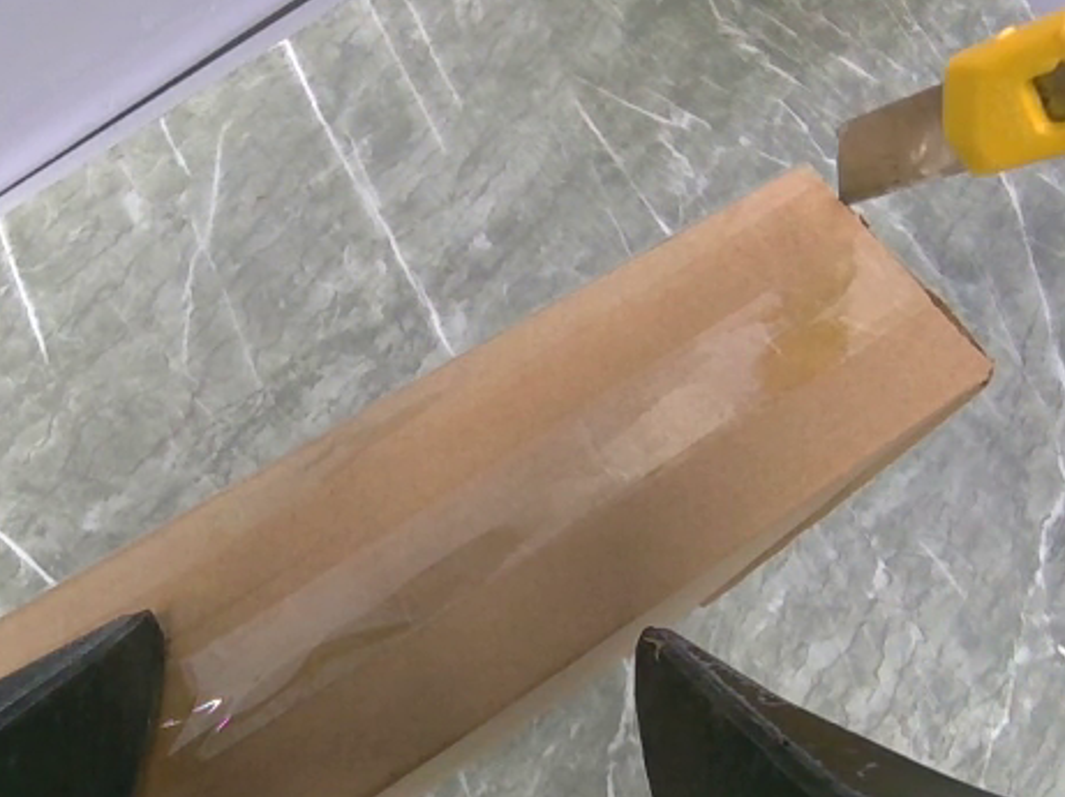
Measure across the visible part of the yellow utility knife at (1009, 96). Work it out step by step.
True size ≈ 2.1 cm
Edges: (987, 40), (1035, 160)
Apparent size = sqrt((1035 - 987)^2 + (160 - 40)^2) = 129 px
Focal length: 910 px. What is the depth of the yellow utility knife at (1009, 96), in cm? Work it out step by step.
Depth = focal length * true size / apparent size = 910 * 2.1 / 129 = 14.8 cm
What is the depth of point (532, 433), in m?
0.170
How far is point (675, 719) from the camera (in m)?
0.124
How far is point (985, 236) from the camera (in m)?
0.421
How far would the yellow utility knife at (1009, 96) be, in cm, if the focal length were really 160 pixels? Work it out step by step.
Depth = focal length * true size / apparent size = 160 * 2.1 / 129 = 2.6 cm
